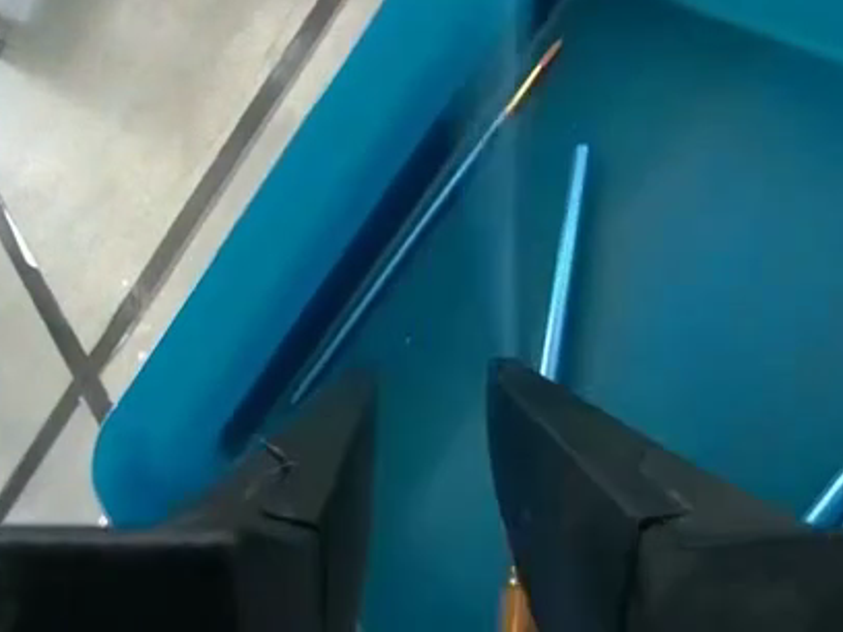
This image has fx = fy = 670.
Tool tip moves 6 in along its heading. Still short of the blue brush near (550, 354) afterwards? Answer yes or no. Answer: no
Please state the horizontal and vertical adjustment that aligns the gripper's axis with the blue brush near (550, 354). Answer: The gripper should go 5 cm to the right and 4 cm down.
